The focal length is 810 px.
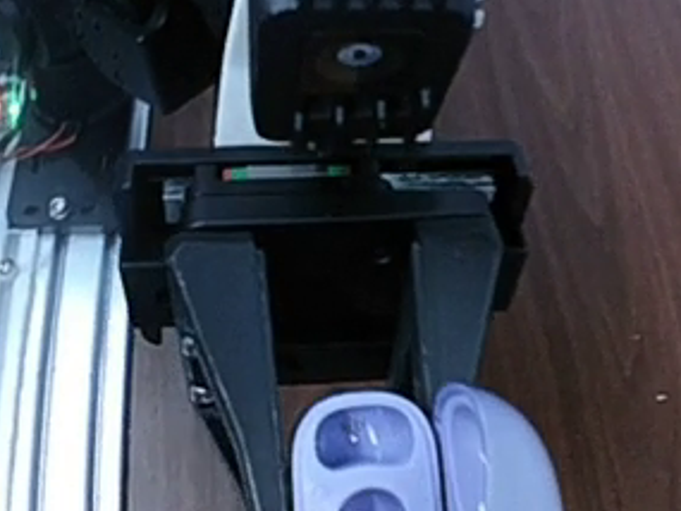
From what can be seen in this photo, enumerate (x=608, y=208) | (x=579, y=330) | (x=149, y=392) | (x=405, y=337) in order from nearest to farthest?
(x=405, y=337)
(x=149, y=392)
(x=579, y=330)
(x=608, y=208)

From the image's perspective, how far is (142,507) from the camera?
0.384 m

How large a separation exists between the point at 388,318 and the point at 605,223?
0.310m

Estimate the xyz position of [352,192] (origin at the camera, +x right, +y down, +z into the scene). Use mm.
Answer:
(3, -14, 184)

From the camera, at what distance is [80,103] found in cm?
44.5

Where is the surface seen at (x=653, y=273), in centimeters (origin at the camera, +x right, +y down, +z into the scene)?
(18.8, 1.3, 46.3)

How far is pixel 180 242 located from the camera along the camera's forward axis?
0.566ft

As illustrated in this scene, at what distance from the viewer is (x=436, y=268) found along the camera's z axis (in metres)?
0.174

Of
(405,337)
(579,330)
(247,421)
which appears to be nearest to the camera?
(247,421)

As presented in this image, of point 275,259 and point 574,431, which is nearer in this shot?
point 275,259

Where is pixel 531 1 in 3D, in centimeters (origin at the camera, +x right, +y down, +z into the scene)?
(14.2, -18.8, 56.9)

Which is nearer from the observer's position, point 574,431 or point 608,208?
point 574,431

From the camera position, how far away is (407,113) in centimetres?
15.0

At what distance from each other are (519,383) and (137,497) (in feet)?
0.682

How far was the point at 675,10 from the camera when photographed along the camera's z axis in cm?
57.7

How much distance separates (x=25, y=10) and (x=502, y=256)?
0.282 meters

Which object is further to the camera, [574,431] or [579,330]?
[579,330]

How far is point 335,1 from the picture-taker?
0.372 ft

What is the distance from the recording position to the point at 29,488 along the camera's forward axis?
0.382m

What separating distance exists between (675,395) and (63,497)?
1.086 ft

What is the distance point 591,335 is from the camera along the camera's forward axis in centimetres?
44.2

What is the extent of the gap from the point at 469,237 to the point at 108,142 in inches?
13.59

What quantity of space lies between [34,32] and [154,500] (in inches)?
9.42
